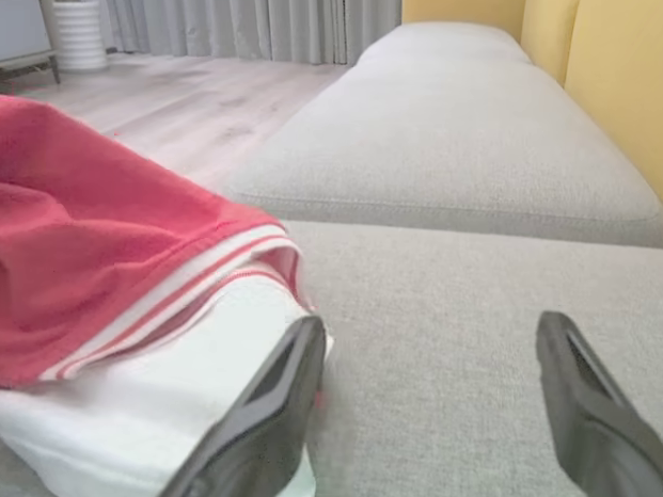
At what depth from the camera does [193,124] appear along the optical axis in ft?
7.313

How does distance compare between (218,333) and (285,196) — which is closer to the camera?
(218,333)

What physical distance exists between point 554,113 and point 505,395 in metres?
0.726

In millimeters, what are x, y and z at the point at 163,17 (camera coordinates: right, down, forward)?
(-1086, -1523, 3813)

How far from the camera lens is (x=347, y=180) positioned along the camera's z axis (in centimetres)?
61.1

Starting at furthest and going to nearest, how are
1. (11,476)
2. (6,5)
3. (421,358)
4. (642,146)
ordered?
(6,5) > (642,146) > (421,358) > (11,476)

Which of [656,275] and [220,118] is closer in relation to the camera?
[656,275]

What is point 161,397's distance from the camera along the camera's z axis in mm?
211

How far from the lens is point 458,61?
4.320ft

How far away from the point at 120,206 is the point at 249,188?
1.209 ft

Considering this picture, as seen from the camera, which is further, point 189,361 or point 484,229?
point 484,229

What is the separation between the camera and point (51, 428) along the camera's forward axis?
0.675 feet

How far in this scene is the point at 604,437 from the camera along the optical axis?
69mm

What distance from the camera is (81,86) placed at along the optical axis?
2926 mm

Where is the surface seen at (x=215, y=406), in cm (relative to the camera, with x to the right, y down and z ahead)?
(-4.2, 5.8, 19.8)

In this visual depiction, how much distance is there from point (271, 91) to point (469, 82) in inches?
76.64

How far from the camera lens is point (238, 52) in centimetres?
378.9

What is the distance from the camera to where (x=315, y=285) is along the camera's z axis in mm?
328

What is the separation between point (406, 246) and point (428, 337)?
0.416 ft

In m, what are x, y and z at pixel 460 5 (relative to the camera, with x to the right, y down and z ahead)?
(0.616, -1.157, 2.520)

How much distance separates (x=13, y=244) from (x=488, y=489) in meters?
0.211

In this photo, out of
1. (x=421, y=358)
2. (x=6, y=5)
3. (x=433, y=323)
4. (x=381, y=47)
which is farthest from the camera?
(x=6, y=5)

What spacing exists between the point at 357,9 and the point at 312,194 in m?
3.224
